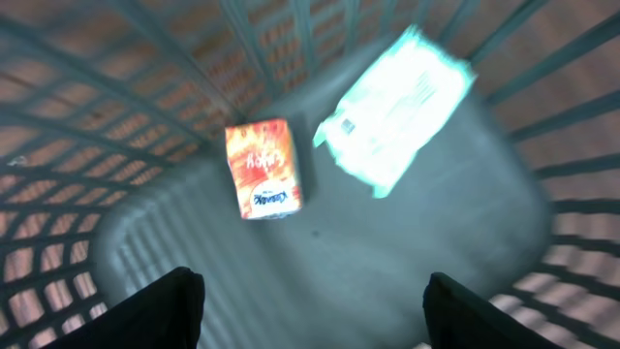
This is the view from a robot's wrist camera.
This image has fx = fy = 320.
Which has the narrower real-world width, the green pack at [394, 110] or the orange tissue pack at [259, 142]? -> The orange tissue pack.
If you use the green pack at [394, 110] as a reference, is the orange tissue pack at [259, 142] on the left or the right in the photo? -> Left.
